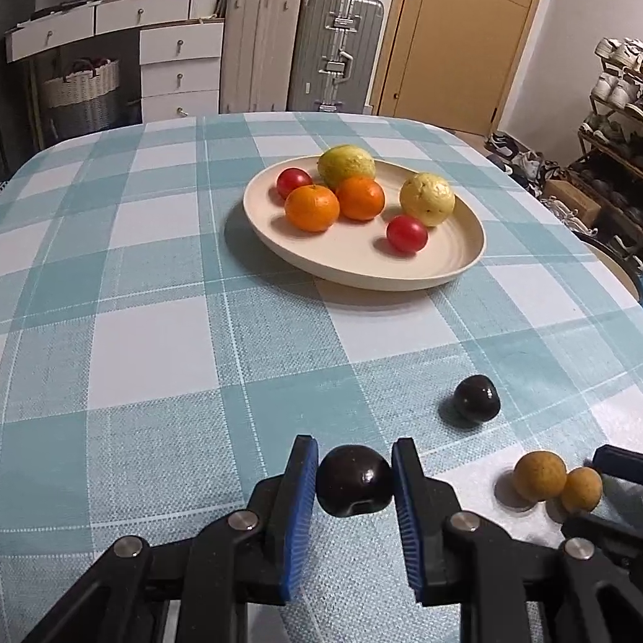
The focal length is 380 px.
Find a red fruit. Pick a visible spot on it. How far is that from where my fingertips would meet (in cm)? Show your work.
Where the fingertips would meet: at (354, 449), depth ≈ 13.1 cm
Red fruit: at (403, 233), depth ≈ 32.2 cm
Forward = object depth − fingertip depth = 32.2 − 13.1 = 19.1 cm
Right of the fingertips ≈ 4.3 cm
Down from the fingertips ≈ -13.7 cm
Total distance = √(forward² + right² + down²) = √(19.1² + 4.3² + (-13.7)²) = 23.9 cm
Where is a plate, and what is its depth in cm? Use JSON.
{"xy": [355, 256], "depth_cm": 32.8}
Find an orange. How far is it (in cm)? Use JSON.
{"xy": [310, 205], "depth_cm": 31.6}
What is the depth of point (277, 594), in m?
0.064
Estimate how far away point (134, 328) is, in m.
0.242
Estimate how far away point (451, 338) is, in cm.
29.1
